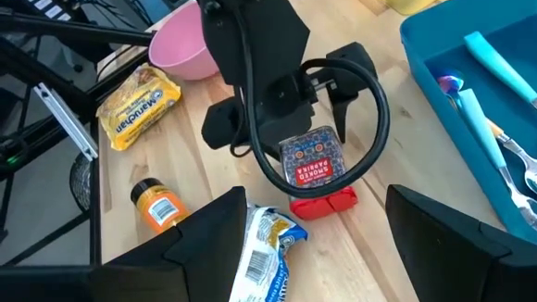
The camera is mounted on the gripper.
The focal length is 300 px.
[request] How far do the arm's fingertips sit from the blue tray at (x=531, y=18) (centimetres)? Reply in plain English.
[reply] Looks like 39.4 centimeters.
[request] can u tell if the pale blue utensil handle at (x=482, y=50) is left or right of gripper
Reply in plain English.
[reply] Pretty sure it's right.
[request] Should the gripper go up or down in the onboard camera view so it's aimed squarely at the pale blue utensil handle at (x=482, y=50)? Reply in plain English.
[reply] It has to go up to point at the pale blue utensil handle at (x=482, y=50).
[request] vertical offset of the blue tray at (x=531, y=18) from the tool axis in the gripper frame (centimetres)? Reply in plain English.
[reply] The TCP, moving up or down in the gripper's own frame to center on the blue tray at (x=531, y=18), needs to go 7.7 centimeters up.
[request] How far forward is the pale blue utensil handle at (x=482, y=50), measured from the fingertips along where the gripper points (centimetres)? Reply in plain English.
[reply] 25.9 centimeters from the fingertips.
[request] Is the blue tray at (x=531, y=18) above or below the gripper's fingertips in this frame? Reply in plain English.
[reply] The blue tray at (x=531, y=18) appears above the gripper's fingertips in the frame.
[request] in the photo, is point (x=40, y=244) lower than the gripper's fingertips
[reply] Yes.
